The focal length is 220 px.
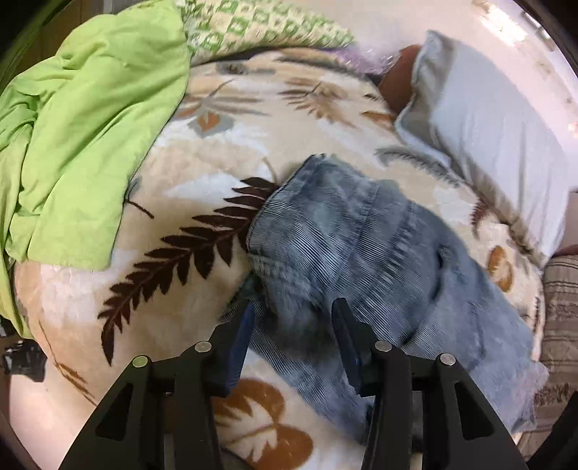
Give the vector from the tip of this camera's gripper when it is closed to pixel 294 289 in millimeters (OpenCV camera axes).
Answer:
(2, -9, -3)

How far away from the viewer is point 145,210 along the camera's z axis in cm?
15.5

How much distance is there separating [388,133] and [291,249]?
1.038 ft

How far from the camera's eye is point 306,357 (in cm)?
13.2

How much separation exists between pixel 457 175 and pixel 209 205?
415 millimetres

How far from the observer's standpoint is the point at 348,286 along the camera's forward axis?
13.4 cm

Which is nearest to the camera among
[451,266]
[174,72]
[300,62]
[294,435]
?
[294,435]

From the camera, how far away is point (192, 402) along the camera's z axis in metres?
0.048

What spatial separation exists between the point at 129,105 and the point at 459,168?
0.516m

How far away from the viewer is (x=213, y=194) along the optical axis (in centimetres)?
17.8

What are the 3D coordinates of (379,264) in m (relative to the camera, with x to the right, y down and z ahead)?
(0.058, 0.013, 0.138)

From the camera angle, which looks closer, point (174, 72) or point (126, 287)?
point (126, 287)

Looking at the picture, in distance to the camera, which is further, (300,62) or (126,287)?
(300,62)

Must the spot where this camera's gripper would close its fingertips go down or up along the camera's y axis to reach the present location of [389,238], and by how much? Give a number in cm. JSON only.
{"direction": "up", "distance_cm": 3.9}

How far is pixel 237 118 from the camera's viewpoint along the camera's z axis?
0.229 m

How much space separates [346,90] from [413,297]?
0.383 metres

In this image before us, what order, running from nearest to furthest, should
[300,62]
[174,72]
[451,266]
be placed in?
[451,266] → [174,72] → [300,62]

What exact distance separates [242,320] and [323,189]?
0.107 m

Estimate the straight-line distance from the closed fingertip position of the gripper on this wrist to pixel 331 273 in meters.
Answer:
0.030

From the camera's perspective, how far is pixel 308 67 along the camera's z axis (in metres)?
0.329

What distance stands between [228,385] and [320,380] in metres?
0.089

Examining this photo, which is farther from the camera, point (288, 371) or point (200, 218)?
point (200, 218)

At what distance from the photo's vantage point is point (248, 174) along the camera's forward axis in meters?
0.197

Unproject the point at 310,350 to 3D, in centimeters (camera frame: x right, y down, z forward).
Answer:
(1.2, 6.8, 13.2)

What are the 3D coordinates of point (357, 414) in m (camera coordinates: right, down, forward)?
(0.047, 0.122, 0.121)

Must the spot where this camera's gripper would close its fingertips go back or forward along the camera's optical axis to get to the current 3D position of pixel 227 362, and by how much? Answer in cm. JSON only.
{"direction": "back", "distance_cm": 6.1}

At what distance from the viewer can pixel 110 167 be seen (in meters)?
0.152
